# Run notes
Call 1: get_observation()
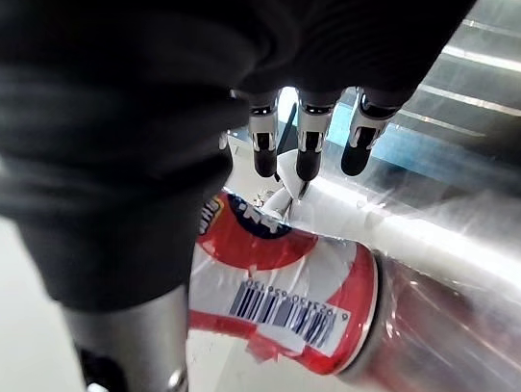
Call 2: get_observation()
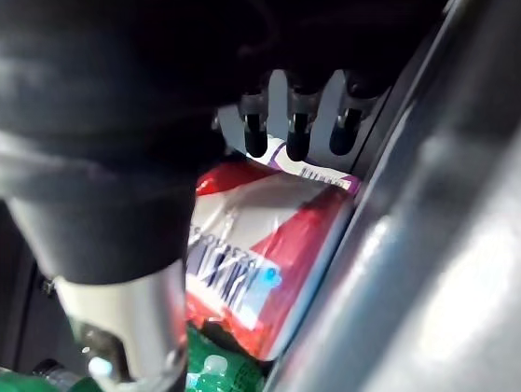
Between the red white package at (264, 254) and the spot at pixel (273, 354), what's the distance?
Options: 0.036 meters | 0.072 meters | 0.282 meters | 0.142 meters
0.036 meters
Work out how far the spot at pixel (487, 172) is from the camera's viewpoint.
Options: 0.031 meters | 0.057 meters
0.057 meters
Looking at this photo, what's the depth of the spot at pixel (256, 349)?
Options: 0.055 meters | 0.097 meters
0.097 meters
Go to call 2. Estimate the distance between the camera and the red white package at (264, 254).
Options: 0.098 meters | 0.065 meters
0.098 meters
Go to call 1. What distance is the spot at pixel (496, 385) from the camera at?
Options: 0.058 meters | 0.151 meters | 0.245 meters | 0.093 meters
0.151 meters
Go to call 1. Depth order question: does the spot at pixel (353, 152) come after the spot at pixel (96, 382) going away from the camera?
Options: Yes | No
Yes
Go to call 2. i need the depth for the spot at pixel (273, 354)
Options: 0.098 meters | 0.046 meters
0.098 meters
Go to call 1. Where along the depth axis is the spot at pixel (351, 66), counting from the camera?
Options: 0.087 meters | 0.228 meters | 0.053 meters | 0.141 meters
0.087 meters
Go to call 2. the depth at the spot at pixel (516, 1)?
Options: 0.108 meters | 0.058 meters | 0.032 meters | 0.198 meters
0.058 meters
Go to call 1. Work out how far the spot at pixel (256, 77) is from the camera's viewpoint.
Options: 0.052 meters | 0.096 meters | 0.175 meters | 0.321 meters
0.096 meters
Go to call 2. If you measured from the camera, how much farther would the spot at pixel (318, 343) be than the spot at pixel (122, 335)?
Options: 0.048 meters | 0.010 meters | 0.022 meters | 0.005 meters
0.022 meters
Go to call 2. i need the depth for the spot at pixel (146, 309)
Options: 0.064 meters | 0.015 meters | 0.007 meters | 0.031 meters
0.064 meters
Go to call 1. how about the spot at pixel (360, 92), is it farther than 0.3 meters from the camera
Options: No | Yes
No
